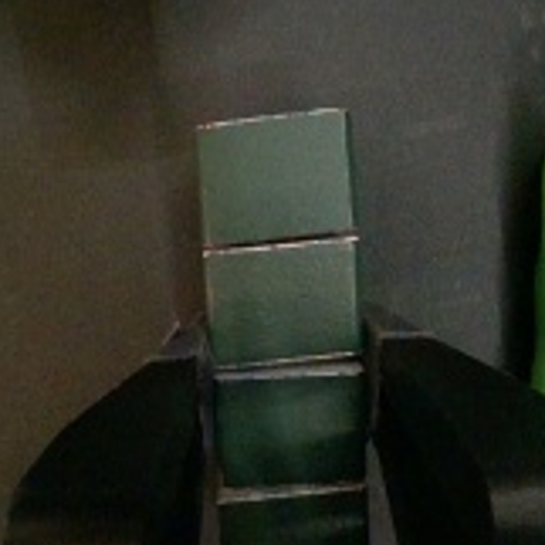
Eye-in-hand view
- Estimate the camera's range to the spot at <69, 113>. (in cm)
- about 16.0 cm
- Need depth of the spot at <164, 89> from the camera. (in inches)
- about 6.3 in
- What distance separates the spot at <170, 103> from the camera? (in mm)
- about 161 mm
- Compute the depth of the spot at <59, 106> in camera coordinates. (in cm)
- about 16.0 cm
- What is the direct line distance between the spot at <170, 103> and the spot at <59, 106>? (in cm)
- about 3.4 cm
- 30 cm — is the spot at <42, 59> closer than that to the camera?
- yes
